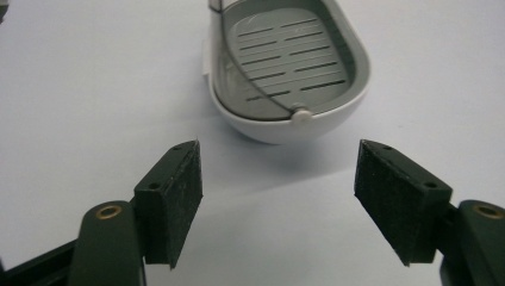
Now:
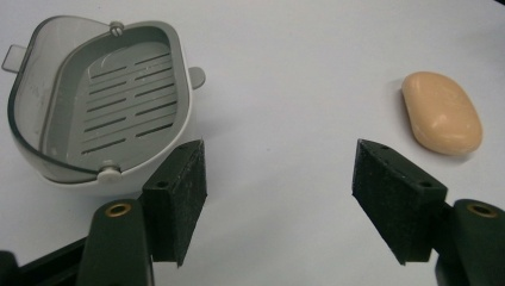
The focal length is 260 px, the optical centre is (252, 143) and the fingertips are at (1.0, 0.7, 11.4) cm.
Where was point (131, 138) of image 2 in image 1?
[296, 91]
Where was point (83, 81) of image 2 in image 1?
[231, 38]
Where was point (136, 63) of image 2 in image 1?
[282, 26]
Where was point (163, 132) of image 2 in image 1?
[332, 89]
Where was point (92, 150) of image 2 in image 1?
[257, 98]
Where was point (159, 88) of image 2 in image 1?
[314, 49]
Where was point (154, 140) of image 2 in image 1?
[323, 94]
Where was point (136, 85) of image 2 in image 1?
[288, 45]
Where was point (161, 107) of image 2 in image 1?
[321, 66]
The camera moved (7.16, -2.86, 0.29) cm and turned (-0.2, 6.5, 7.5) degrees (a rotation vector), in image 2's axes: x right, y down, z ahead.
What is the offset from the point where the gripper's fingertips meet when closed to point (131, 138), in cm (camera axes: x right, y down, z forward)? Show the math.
In image 1: (296, 91)
Lens distortion: small
Corrected for the turn = (296, 91) rotated by (0.2, -6.5, -7.5) degrees = (259, 87)
Disparity in x = 259 - 131 = 128 px
Pixels from centre = 259 - 252 = 7 px
Depth = (focal length * move right - pixels from centre * move ahead) / disparity = (260 * 7.16 - 7 * 0.29) / 128 = (1861.6 - 2.03) / 128 = 1859.57 / 128 = 14.5 cm
Right of the camera = (x - centre x) * depth / focal length = (131 - 252) * 14.5 / 260 = -6.7 cm
Down from the camera = (y - centre y) * depth / focal length = (138 - 143) * 14.5 / 260 = -0.3 cm
Offset = (right, down, depth) - fingertips = (-6.7, -0.3, 14.5) - (1.0, 0.7, 11.4) = (-7.7, -1.0, 3.1) cm
Would closing now pinch that exact spot? no
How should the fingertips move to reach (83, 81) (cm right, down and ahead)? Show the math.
In image 1: (231, 38)
Lens distortion: small
Corrected for the turn = (231, 38) rotated by (0.2, -6.5, -7.5) degrees = (187, 41)
Disparity in x = 187 - 83 = 104 px
Pixels from centre = 187 - 252 = -65 px
Depth = (focal length * move right - pixels from centre * move ahead) / disparity = (260 * 7.16 - (-65) * 0.29) / 104 = (1861.6 - (-18.85)) / 104 = 1880.45 / 104 = 18.1 cm
Right of the camera = (x - centre x) * depth / focal length = (83 - 252) * 18.1 / 260 = -11.8 cm
Down from the camera = (y - centre y) * depth / focal length = (81 - 143) * 18.1 / 260 = -4.3 cm
Offset = (right, down, depth) - fingertips = (-11.8, -4.3, 18.1) - (1.0, 0.7, 11.4) = (-12.8, -5.0, 6.7) cm
Would closing now pinch that exact spot? no
